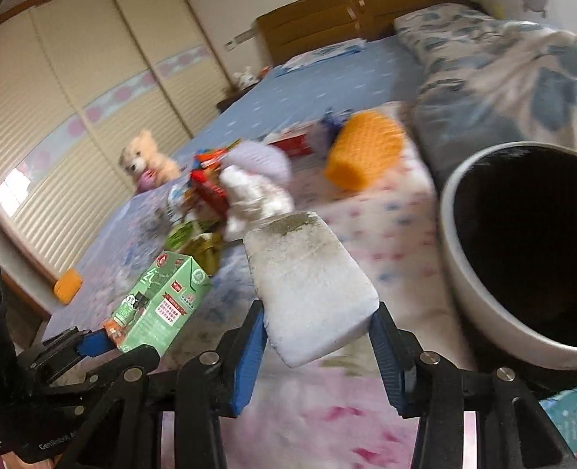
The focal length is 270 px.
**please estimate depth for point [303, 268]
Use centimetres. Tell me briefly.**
It's about 12.3 cm away.

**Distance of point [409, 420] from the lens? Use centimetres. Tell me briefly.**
Maybe 10.1 cm.

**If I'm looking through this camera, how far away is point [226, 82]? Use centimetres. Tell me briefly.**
239.6 cm or so.

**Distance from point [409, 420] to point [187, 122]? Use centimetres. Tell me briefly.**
I'd say 236.6 cm.

